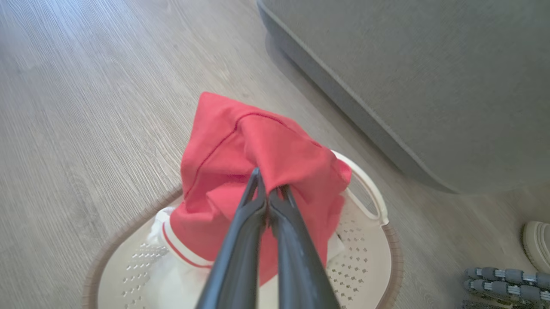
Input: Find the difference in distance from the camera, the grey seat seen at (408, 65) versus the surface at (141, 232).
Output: 2.2 inches
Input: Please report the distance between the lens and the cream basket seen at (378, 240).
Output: 9.9 inches
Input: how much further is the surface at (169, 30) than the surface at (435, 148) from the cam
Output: 7.6 inches
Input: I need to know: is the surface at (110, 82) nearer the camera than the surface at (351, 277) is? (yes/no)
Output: No
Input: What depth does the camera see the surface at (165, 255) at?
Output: 10.7 inches
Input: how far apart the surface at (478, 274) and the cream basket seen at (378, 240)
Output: 10.4 inches
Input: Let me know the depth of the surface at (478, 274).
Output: 13.3 inches
